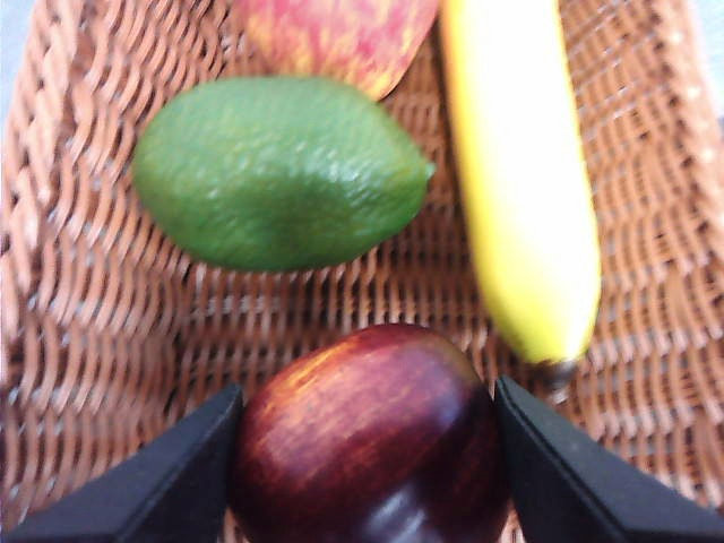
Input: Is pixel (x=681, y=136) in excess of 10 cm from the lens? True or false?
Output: true
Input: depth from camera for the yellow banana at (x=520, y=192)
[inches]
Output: around 6.1 in
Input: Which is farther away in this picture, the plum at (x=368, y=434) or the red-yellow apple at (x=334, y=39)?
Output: the red-yellow apple
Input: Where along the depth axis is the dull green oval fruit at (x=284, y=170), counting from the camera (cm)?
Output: around 13.6 cm
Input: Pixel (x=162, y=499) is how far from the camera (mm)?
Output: around 81 mm
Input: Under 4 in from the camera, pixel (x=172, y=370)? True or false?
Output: false
